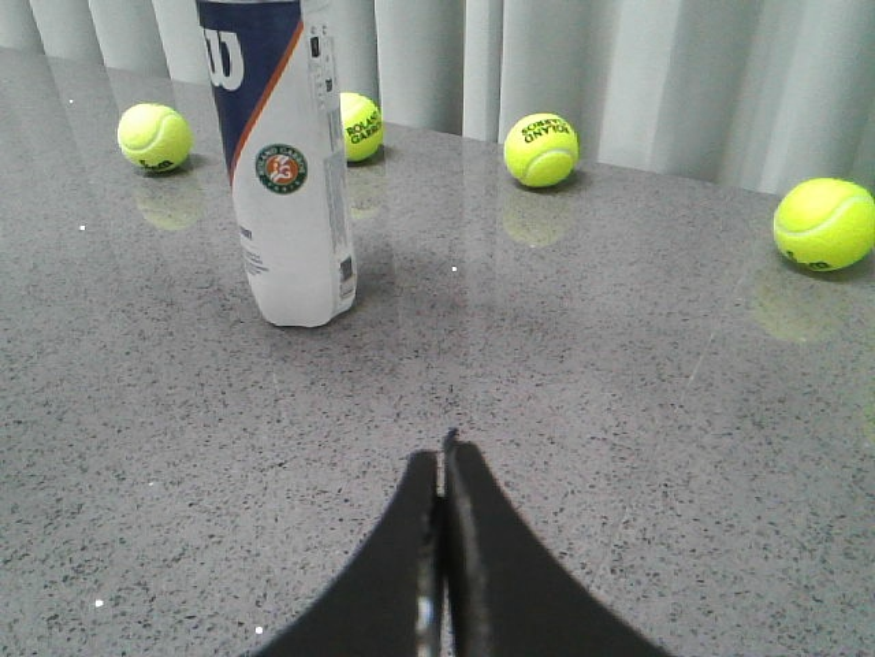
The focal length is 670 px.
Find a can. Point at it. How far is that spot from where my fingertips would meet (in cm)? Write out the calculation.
Where the fingertips would meet: at (450, 497), depth ≈ 11.7 cm
Can: at (268, 47), depth ≈ 33.9 cm
Forward = object depth - fingertip depth = 33.9 - 11.7 = 22.2 cm
Right of the fingertips ≈ -8.5 cm
Down from the fingertips ≈ -16.5 cm
Straight-line distance = sqrt(forward^2 + right^2 + down^2) = sqrt(22.2^2 + (-8.5)^2 + (-16.5)^2) = 28.9 cm
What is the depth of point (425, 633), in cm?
6.5
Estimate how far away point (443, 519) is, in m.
0.089
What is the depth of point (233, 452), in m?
0.362
